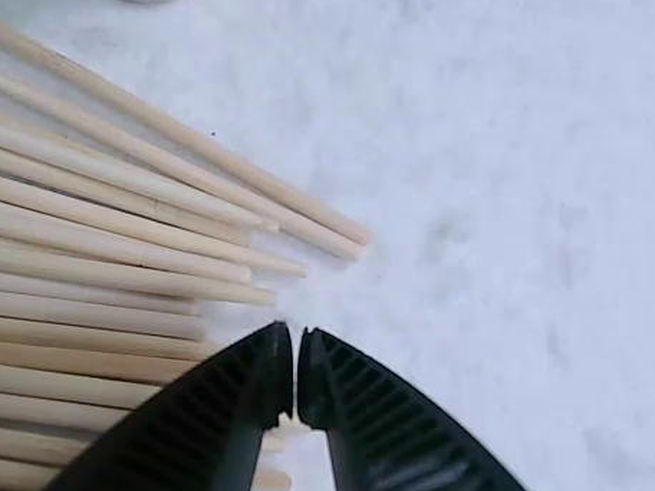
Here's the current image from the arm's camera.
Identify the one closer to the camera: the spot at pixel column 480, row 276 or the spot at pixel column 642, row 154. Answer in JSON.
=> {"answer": "spot at pixel column 480, row 276"}
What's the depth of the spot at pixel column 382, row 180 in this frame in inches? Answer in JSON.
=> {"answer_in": 8}
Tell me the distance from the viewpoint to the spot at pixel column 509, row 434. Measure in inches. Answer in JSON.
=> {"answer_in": 7}
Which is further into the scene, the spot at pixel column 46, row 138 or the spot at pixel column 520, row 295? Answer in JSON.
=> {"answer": "spot at pixel column 520, row 295"}
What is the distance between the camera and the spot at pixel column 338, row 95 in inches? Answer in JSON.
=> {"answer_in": 8}
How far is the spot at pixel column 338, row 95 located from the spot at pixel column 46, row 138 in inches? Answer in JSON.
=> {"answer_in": 3}
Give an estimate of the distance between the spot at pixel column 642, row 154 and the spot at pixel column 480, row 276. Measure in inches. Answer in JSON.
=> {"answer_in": 3}
